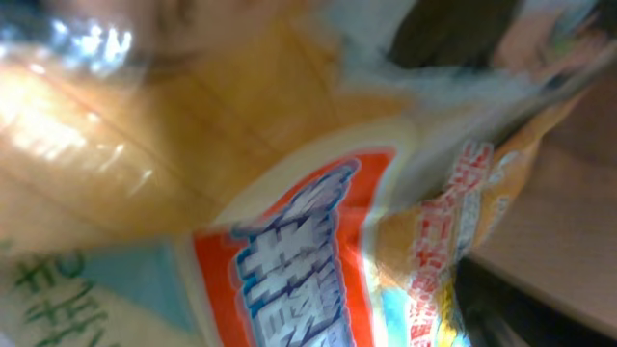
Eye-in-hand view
### Please tell me the depth of pixel (497, 319) as seen from the camera. Report lengths in centimetres.
7.9

### Pixel (613, 169) and pixel (167, 70): which of them is farther from the lens?
pixel (613, 169)

### Camera-to-pixel (314, 59) range in centimetres?
7.5

### If I'm looking through this camera, how far away is pixel (555, 254) in centimetres?
13.9

### Compute the depth of pixel (298, 49) in camera coordinates. Report lengths in centimetres.
7.2

### Estimate the real-world distance between pixel (314, 59) and pixel (167, 70). Report lengths in centimetres.
3.3

### At what distance from the camera does pixel (450, 121) appear in centimetres?
9.1

### Estimate the true distance between pixel (555, 254) and pixel (613, 169). Report lengths in centimetres.
4.3

